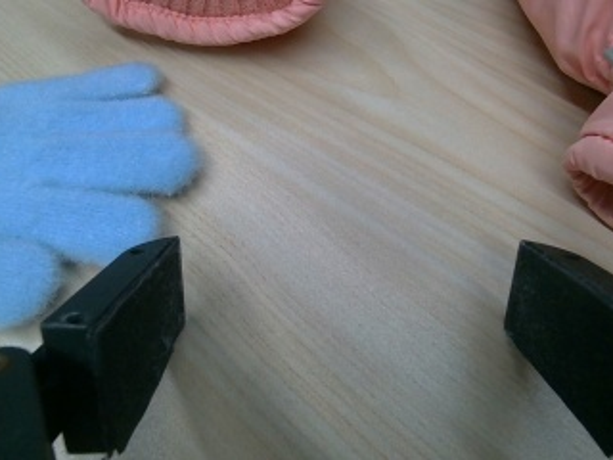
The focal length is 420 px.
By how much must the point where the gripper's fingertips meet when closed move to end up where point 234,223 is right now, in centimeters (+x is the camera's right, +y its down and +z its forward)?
(-2.8, -0.8, 0.3)

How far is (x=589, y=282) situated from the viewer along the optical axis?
6.8cm

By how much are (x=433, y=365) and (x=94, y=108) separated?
11.9cm

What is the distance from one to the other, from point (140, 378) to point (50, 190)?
0.066m

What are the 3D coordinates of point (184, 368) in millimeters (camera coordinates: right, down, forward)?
(-28, 32, 97)

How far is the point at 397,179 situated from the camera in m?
0.124

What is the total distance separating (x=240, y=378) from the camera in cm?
9.6

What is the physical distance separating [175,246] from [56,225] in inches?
1.73

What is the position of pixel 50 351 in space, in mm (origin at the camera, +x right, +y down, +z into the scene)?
(-36, 17, 58)

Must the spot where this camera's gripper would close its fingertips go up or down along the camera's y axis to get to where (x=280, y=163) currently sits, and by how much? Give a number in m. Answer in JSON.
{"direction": "up", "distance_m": 0.026}

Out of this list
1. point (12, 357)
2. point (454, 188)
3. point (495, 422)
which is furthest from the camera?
point (454, 188)

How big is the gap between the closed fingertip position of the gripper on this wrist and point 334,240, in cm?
0.4

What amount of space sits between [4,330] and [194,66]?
0.101m

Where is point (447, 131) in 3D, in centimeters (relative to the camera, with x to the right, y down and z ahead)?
(4.5, -3.2, 13.3)

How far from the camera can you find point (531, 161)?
5.00 inches

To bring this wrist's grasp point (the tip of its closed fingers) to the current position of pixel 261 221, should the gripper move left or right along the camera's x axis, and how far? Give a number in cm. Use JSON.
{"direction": "left", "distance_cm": 2.1}

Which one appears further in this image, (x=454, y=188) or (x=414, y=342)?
(x=454, y=188)

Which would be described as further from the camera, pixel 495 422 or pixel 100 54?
pixel 100 54

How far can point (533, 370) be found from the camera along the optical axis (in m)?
0.097

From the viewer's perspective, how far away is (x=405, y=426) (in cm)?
9.1

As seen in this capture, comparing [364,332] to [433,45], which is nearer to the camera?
[364,332]

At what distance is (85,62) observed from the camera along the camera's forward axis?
0.147 meters

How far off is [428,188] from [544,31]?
0.228 feet

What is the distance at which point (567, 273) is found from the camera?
7.1cm

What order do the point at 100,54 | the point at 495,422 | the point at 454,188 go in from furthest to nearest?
the point at 100,54, the point at 454,188, the point at 495,422

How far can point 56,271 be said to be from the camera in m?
0.102

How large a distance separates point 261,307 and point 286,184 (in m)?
0.038
